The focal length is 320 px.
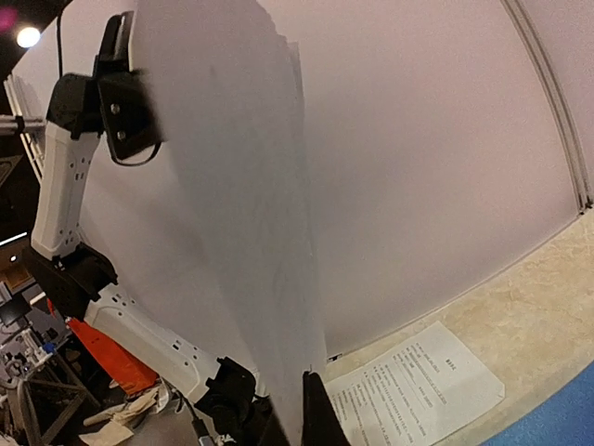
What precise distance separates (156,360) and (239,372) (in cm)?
12.0

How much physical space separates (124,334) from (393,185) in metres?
0.478

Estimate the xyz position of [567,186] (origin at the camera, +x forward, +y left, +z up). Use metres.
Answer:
(0.513, -0.585, 0.077)

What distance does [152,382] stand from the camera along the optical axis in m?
0.783

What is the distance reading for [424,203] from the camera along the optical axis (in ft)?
1.765

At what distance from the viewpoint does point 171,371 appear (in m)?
0.362

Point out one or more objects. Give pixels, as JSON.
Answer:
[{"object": "sheet", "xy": [233, 186]}]

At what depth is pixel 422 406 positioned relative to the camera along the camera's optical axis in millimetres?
345

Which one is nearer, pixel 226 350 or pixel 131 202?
pixel 131 202

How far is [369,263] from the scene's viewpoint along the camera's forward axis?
0.569 meters

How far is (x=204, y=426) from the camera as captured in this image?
1.566 ft

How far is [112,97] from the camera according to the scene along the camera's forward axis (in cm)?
18.9

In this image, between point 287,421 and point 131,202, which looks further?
point 131,202

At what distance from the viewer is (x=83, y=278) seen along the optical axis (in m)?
0.342

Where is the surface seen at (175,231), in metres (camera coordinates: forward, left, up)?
(0.572, 0.233, -0.019)

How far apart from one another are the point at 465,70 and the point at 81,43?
0.781 m

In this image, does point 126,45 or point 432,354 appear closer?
point 126,45

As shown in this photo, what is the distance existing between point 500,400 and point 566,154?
526 millimetres
